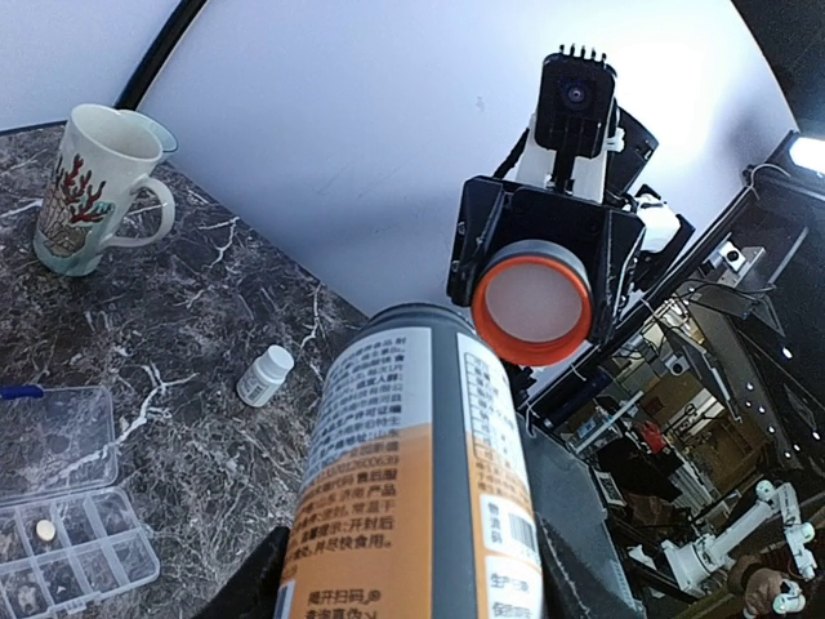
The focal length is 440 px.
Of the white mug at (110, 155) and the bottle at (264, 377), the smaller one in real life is the bottle.
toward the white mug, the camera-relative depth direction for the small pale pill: farther
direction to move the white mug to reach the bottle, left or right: right
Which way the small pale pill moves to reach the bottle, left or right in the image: right.
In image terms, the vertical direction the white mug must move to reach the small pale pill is down.
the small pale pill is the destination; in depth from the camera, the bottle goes closer
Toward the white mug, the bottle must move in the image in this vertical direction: up.
